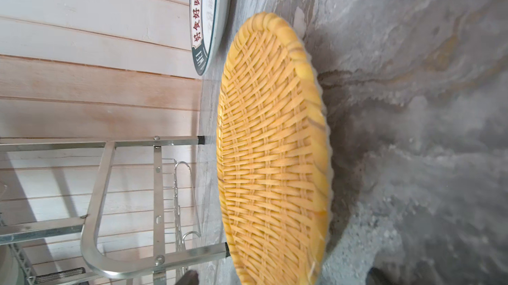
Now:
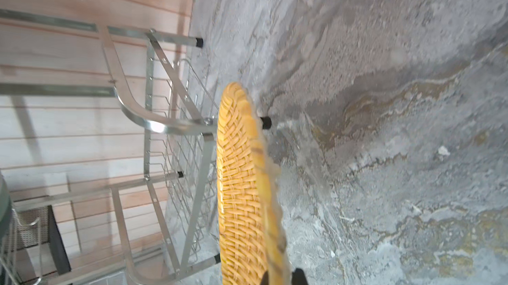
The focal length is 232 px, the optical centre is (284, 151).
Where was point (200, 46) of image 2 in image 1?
[202, 143]
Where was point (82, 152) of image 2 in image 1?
[114, 227]
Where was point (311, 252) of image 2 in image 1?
out of view
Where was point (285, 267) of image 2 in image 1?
moved
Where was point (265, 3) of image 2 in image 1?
hidden
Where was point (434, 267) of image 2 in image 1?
out of view
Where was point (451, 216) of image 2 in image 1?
out of view
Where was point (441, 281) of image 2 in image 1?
out of view
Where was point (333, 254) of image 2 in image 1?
out of view
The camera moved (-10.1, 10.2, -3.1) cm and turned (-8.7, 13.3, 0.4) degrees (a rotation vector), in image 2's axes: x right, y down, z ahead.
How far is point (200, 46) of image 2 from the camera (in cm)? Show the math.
Match in image 1: (202, 143)
Lens distortion: small, but non-square pixels can throw off triangulation
Depth by eye ≈ 42.4 cm
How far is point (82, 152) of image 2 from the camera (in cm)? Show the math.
Match in image 1: (114, 227)
Lens distortion: small, but non-square pixels can throw off triangulation
Depth by eye ≈ 54.3 cm
